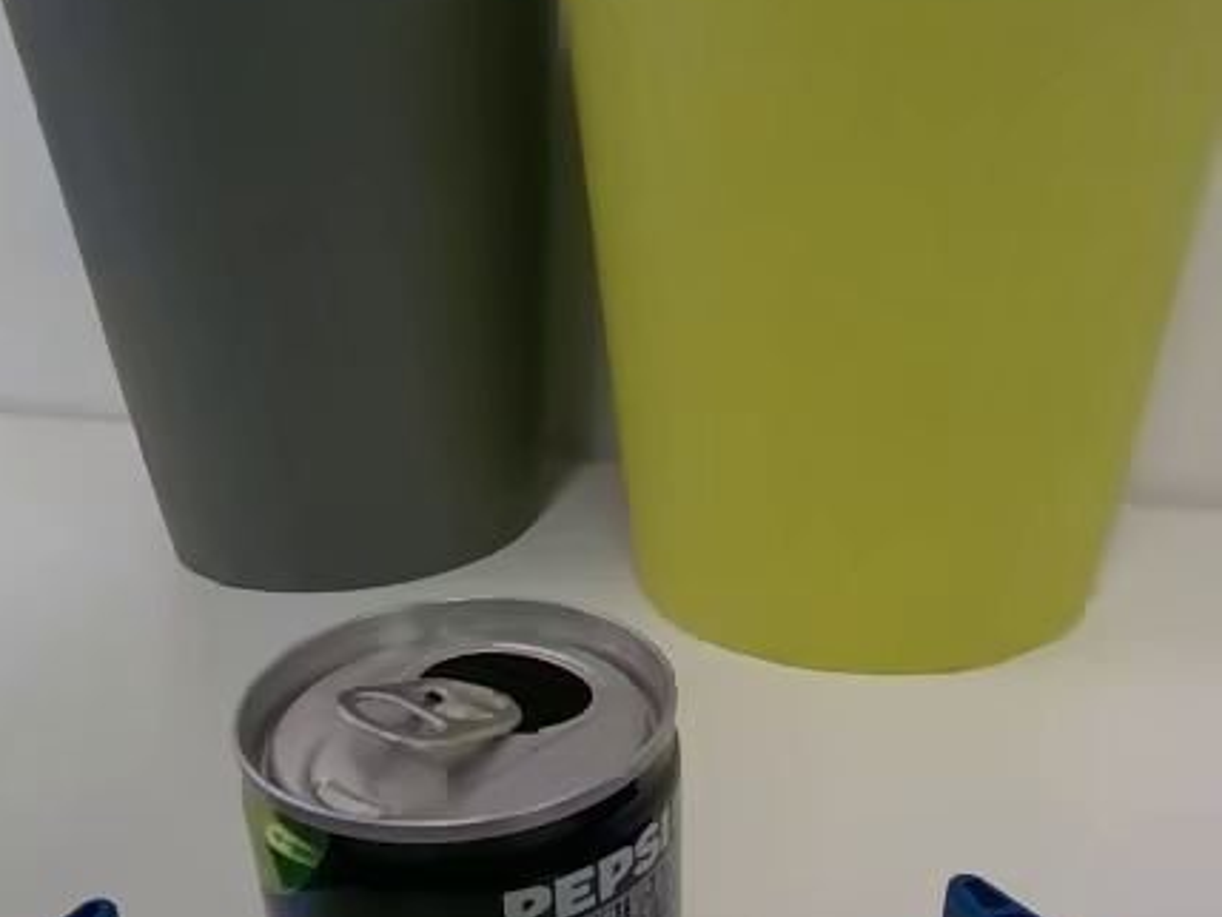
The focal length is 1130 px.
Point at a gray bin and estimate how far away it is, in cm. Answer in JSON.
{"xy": [303, 186], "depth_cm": 34.4}
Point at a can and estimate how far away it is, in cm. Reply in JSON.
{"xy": [468, 875], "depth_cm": 11.2}
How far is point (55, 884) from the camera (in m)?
0.269
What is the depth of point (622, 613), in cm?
38.3
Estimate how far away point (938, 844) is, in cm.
26.4
